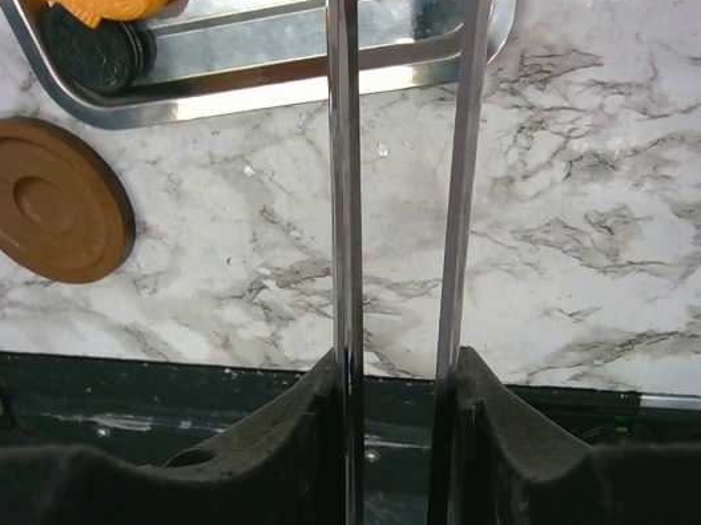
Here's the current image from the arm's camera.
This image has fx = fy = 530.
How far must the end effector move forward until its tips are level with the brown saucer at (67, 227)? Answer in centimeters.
16.8
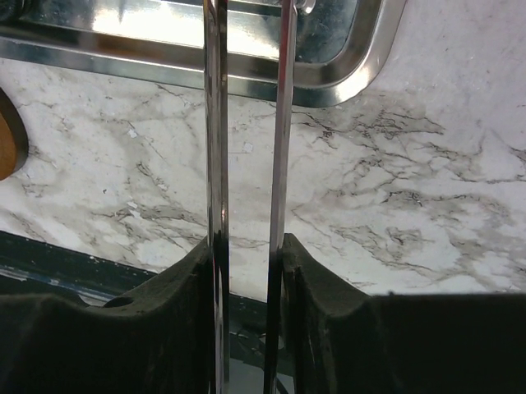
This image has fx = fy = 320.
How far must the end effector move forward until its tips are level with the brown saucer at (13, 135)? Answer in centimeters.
10.3
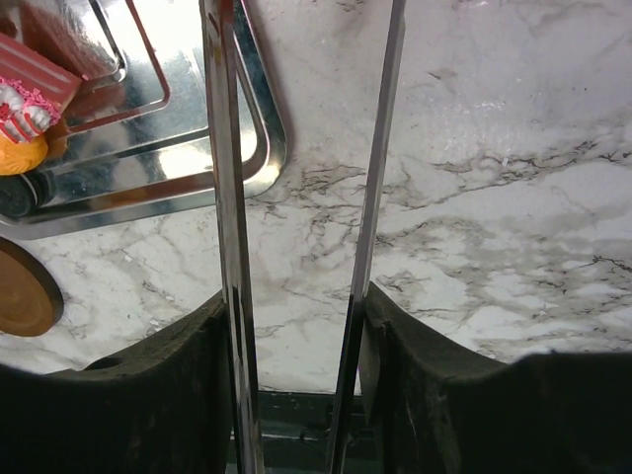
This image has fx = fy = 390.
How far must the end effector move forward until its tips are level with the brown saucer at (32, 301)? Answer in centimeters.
9.7
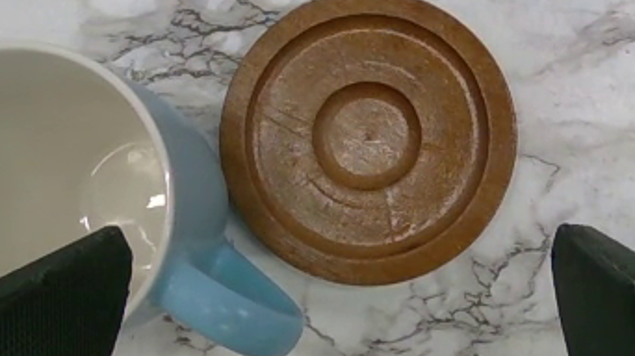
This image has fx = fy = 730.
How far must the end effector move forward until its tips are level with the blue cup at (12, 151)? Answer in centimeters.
6.7
